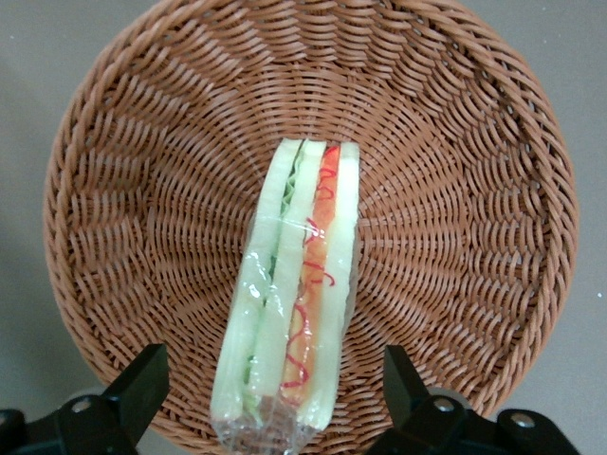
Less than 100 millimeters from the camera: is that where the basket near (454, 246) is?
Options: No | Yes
No
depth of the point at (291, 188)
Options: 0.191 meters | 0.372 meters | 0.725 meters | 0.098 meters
0.191 meters
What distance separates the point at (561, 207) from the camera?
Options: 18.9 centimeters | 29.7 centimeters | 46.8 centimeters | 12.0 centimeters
18.9 centimeters
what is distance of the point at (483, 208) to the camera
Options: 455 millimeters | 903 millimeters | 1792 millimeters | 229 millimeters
229 millimeters
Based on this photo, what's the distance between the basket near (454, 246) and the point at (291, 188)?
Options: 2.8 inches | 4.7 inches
4.7 inches
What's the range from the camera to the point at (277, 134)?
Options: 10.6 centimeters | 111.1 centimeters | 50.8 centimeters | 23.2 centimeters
23.2 centimeters
